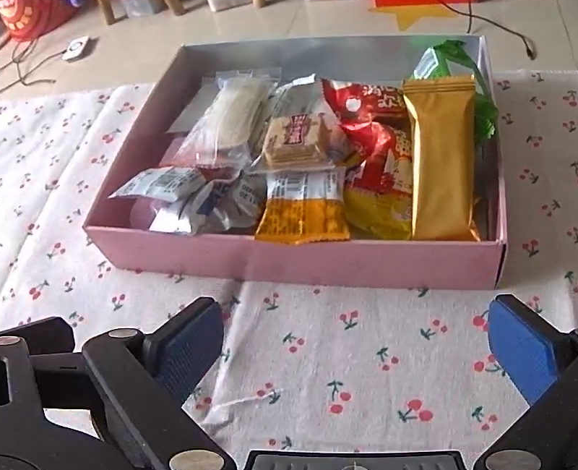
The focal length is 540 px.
**Question:** what depth is the shallow pink box at [298, 259] at
(in cm)
**Answer:** Approx. 29.4 centimetres

**Question:** Please determine how far apart the green packet at [444, 59] and the shallow pink box at [298, 259] are. (in cm)
**Answer:** Approx. 16.1 centimetres

**Question:** The pale roll at [231, 110] is how far from the camera (cm)?
**Answer:** Approx. 35.1 centimetres

**Question:** Check: the red wrapper at [370, 139] nearer than 80 centimetres to camera? Write 1 for yes and 0 for no.
**Answer:** 1

**Question:** Which has the lower depth value, the tiled floor at [571, 32] or the long gold foil packet at [442, 169]?
**Answer:** The long gold foil packet

**Question:** Given the surface at [16, 65] and the orange-and-white packet at [300, 208], return the one farther from the camera.
**Answer:** The surface at [16, 65]

**Question:** need distance the red wrapper at [370, 139] to the tiled floor at [571, 32]
(in cm)
**Answer:** Approx. 82.9 centimetres

